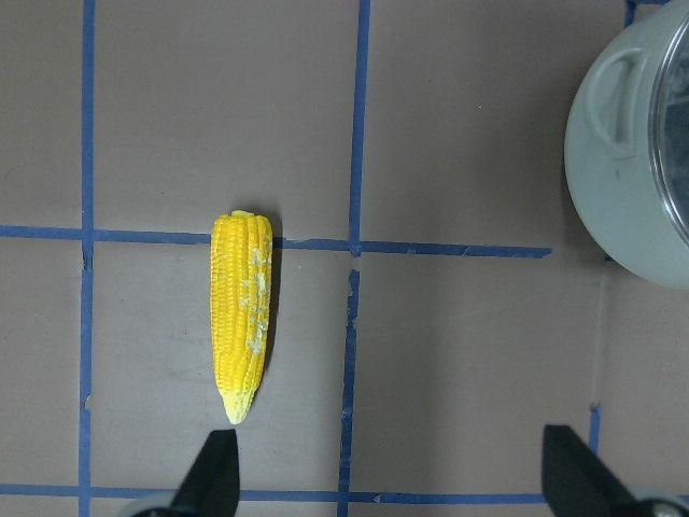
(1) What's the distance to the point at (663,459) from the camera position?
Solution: 48.7 cm
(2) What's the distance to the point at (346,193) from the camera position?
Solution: 45.5 cm
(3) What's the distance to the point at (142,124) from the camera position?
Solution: 44.3 cm
